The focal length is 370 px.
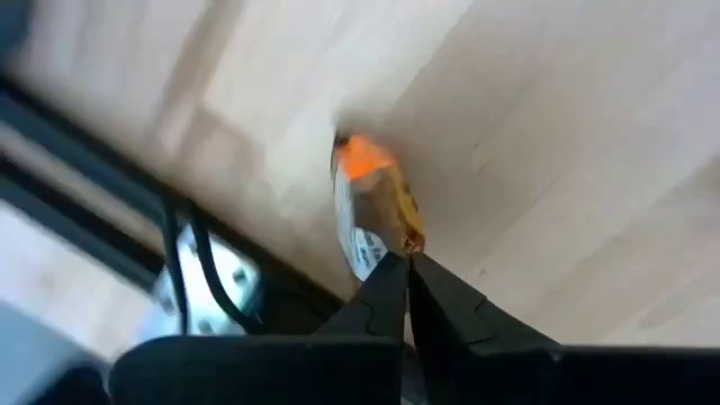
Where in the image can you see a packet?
(369, 208)

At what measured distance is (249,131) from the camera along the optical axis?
0.699 ft

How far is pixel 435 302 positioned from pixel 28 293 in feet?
1.20

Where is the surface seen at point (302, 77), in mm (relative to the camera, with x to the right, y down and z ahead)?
(-33, -70, 197)

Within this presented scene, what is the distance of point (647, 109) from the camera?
0.580 feet

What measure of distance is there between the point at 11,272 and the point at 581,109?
416 mm

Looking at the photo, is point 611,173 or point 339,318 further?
point 611,173

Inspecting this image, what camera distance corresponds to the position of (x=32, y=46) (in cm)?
21.4

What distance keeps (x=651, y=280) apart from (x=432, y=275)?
196mm

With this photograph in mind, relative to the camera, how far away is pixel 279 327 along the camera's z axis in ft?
0.73

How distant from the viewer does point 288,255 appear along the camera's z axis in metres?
0.24

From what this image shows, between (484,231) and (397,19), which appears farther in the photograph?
(484,231)

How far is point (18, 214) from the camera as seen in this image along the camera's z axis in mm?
264

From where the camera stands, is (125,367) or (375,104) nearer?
(125,367)

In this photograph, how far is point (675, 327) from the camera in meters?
0.22

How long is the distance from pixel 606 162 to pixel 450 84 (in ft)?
0.30

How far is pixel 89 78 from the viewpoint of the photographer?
21.6 centimetres

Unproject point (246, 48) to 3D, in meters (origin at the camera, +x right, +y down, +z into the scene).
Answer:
(-0.063, -0.085, 0.196)
